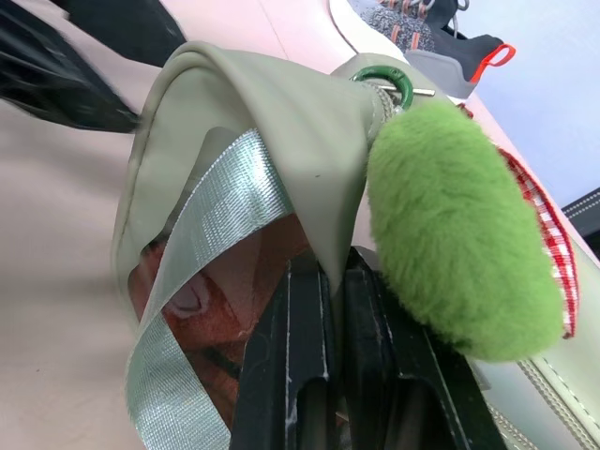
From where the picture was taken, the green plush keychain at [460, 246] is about 56 mm away.
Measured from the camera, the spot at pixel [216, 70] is 90 mm away.
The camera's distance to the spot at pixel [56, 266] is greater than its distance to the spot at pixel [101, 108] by 50 mm.
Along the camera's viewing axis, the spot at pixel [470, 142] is 62 mm out.
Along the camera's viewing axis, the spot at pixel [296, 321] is 65 mm out.
